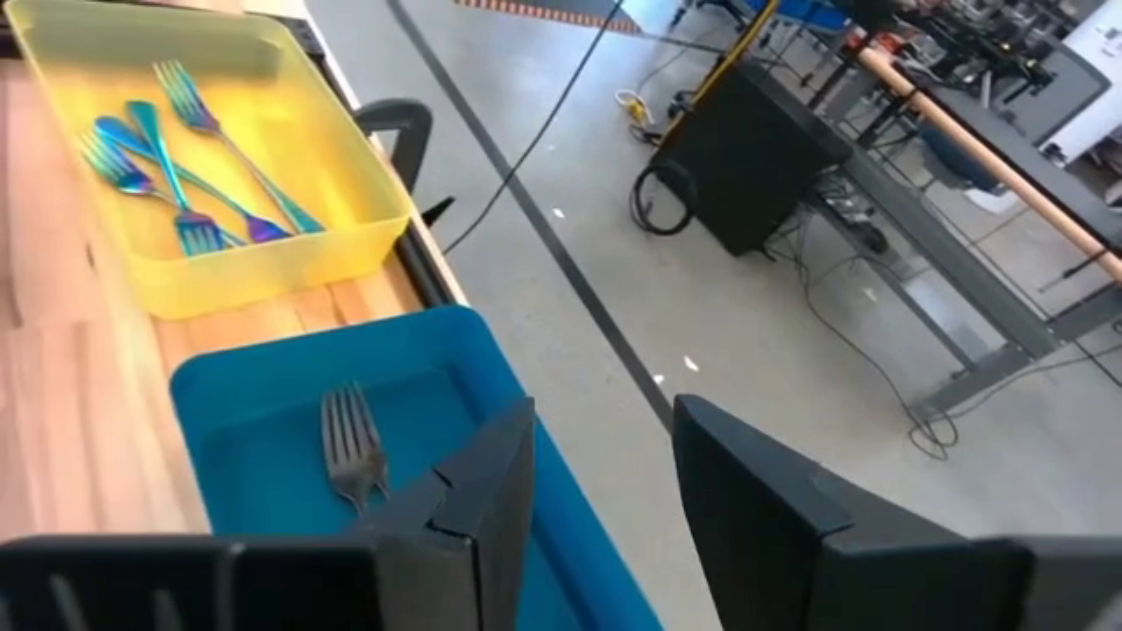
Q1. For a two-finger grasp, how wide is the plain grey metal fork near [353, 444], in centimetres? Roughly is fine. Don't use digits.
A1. three centimetres

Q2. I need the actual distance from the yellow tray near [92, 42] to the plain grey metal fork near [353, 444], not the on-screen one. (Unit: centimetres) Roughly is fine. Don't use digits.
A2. thirty-eight centimetres

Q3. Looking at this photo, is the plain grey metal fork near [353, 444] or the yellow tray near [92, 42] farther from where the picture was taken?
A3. the yellow tray

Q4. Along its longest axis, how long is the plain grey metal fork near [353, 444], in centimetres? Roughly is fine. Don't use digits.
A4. seven centimetres

